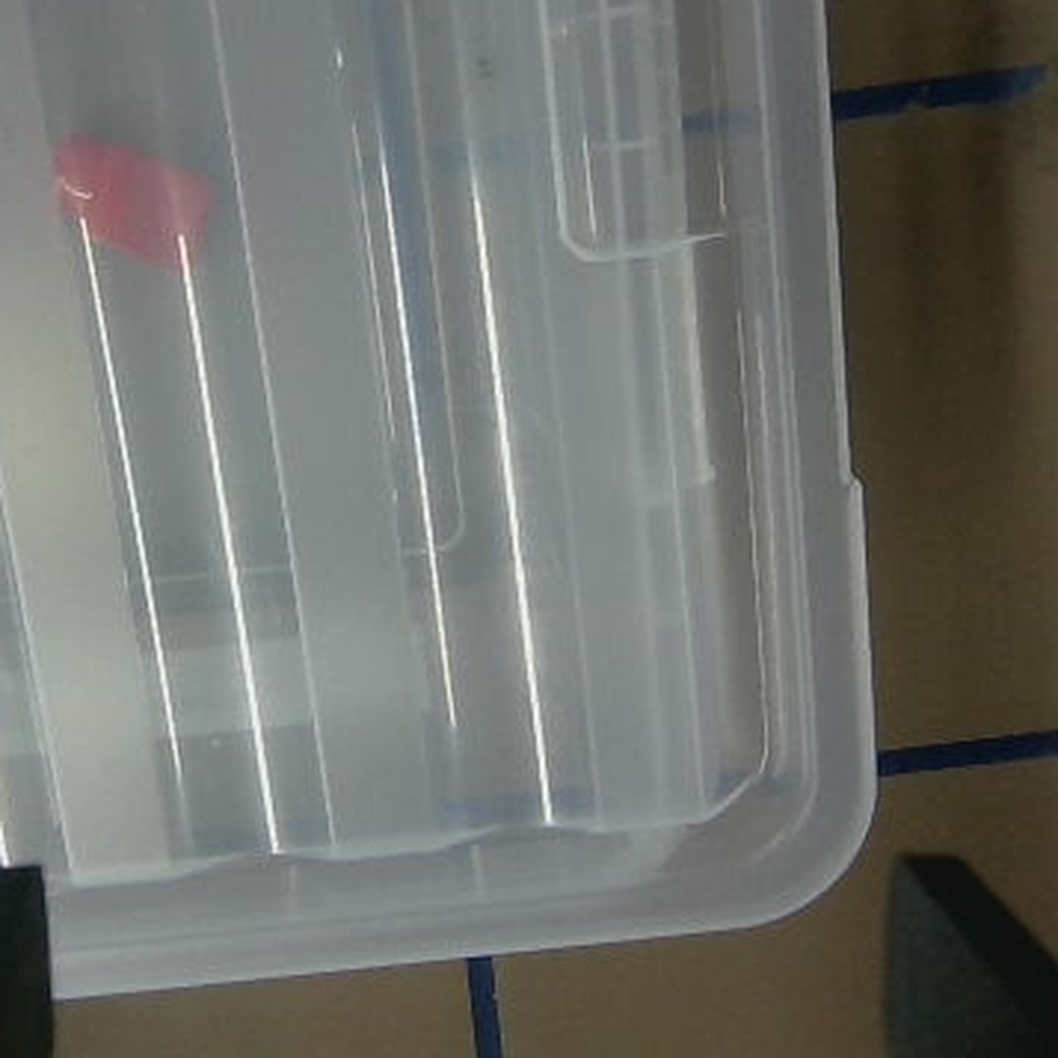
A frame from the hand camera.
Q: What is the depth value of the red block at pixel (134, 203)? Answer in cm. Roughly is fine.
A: approximately 37 cm
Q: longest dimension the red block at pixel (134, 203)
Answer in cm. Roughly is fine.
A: approximately 4 cm
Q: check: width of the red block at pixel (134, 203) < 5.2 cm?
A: yes
